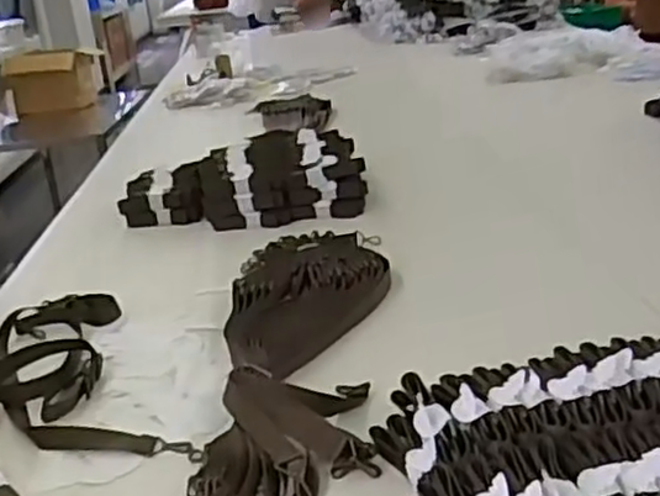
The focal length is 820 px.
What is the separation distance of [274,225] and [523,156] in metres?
0.850

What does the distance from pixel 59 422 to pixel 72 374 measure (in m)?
0.128

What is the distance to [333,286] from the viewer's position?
159.2cm

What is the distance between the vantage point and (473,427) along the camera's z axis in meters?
1.005

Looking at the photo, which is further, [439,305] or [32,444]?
[439,305]

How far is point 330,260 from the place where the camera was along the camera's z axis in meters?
1.707

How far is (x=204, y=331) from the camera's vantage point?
4.844 feet

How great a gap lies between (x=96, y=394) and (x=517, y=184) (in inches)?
52.72

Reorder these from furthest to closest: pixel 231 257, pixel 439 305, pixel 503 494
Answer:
1. pixel 231 257
2. pixel 439 305
3. pixel 503 494

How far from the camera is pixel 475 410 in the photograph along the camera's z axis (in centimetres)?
102.8

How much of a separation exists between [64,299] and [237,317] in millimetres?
384

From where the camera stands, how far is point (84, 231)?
6.761ft

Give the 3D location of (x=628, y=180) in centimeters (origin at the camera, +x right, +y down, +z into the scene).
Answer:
(76.6, -17.2, 209.8)

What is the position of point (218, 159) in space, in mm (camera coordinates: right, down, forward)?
(-306, -244, 2278)

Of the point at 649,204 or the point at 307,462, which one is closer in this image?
the point at 307,462

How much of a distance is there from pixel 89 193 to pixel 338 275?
3.529 feet

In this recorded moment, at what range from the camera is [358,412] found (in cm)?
122.7

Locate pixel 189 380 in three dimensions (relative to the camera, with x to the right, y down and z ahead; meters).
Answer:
(-0.226, 0.213, 1.334)

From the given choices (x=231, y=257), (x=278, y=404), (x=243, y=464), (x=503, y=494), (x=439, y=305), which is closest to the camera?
(x=503, y=494)

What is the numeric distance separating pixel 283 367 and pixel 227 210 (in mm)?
806

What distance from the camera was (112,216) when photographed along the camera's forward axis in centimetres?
215.8

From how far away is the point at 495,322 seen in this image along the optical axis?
4.309 ft

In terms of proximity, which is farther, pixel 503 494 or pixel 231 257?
pixel 231 257
